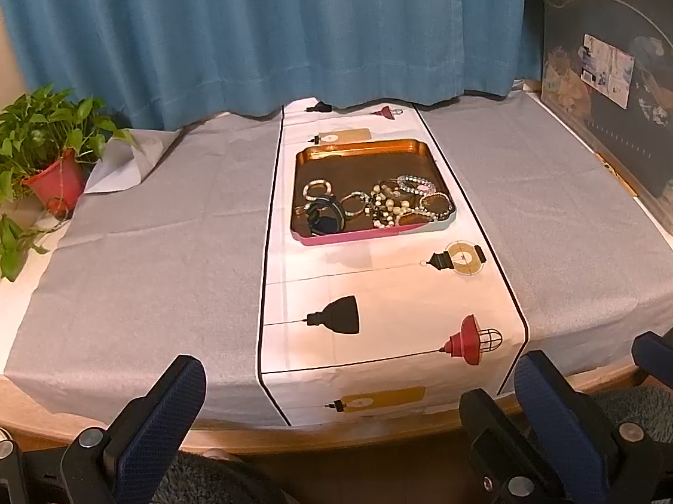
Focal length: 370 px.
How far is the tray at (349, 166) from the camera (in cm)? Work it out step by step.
Actual span ≈ 26.5 cm
Edges: (292, 197), (444, 181)
Span in pixels = √((444 − 292)² + (197 − 181)²) = 153 px
Distance = focal length × actual span / span in pixels = 370 × 26.5 / 153 = 64.1 cm
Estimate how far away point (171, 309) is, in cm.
47.8
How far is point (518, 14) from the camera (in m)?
0.67
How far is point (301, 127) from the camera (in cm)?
82.4
